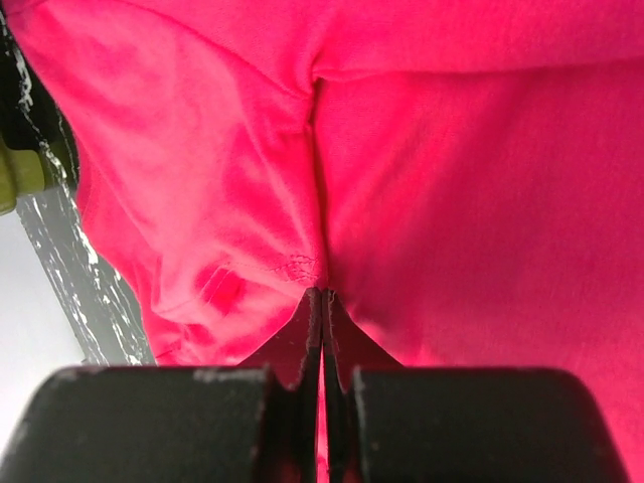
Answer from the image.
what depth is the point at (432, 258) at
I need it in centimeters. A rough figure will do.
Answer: ~11 cm
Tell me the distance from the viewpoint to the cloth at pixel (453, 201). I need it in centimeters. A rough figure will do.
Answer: ~10 cm
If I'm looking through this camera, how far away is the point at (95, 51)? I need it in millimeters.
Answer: ~186 mm
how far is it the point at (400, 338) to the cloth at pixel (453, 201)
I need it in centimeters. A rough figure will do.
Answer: ~5 cm
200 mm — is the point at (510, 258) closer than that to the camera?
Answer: Yes
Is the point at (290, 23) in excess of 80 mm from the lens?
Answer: Yes
